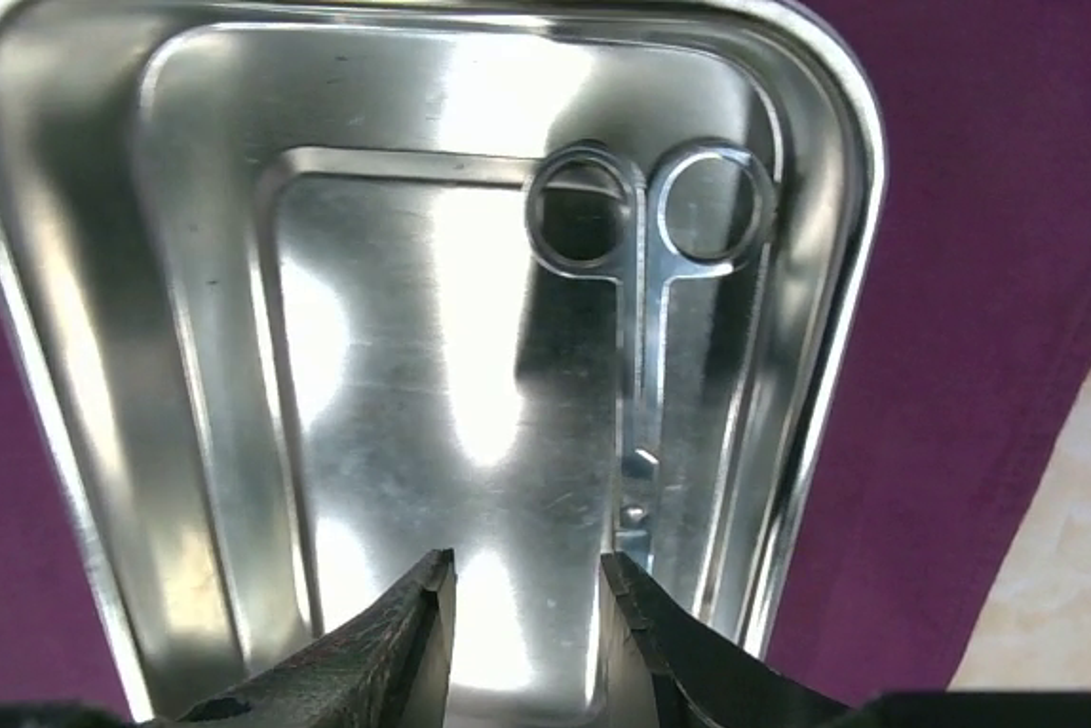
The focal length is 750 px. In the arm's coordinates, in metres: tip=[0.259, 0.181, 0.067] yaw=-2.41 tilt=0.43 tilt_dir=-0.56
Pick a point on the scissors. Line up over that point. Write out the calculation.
Scissors: at (647, 261)
Where the gripper would land: (556, 452)
Gap right in the picture ~ 0.020 m
Gap up in the picture ~ 0.051 m
Picture right, in the arm's axes = (cos(yaw), sin(yaw)) = (cos(-2.41), sin(-2.41)) = (-0.744, -0.668)
Picture up, in the arm's axes = (-sin(yaw), cos(yaw)) = (0.668, -0.744)
Move = gap right * picture right + gap up * picture up = 0.020 * (-0.744, -0.668) + 0.051 * (0.668, -0.744) = (0.019, -0.051) m
New position = tip + move = (0.259, 0.181) + (0.019, -0.051) = (0.278, 0.130) m
Length of the move = sqrt(0.019**2 + (-0.051)**2) = 0.054 m
Lined up to begin with (within 0.02 m)? 0.054 >= 0.02, so no
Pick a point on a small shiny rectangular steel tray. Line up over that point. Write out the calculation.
Small shiny rectangular steel tray: at (308, 365)
Where the gripper would land: (556, 452)
Gap right in the picture ~ -0.065 m
Gap up in the picture ~ 0.021 m
Picture right, in the arm's axes = (cos(yaw), sin(yaw)) = (cos(-2.41), sin(-2.41)) = (-0.744, -0.668)
Picture up, in the arm's axes = (-sin(yaw), cos(yaw)) = (0.668, -0.744)
Move = gap right * picture right + gap up * picture up = -0.065 * (-0.744, -0.668) + 0.021 * (0.668, -0.744) = (0.062, 0.028) m
New position = tip + move = (0.259, 0.181) + (0.062, 0.028) = (0.321, 0.209) m
Length of the move = sqrt(0.062**2 + 0.028**2) = 0.068 m
Lined up to begin with (within 0.02 m)? 0.068 >= 0.02, so no
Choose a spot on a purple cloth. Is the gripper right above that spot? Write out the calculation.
Purple cloth: at (1017, 232)
Where the gripper would land: (556, 452)
Gap right in the picture ~ 0.097 m
Gap up in the picture ~ 0.060 m
Picture right, in the arm's axes = (cos(yaw), sin(yaw)) = (cos(-2.41), sin(-2.41)) = (-0.744, -0.668)
Picture up, in the arm's axes = (-sin(yaw), cos(yaw)) = (0.668, -0.744)
Move = gap right * picture right + gap up * picture up = 0.097 * (-0.744, -0.668) + 0.060 * (0.668, -0.744) = (-0.032, -0.109) m
New position = tip + move = (0.259, 0.181) + (-0.032, -0.109) = (0.227, 0.072) m
Length of the move = sqrt((-0.032)**2 + (-0.109)**2) = 0.114 m
Lined up (within 0.02 m)? 0.114 >= 0.02, so no
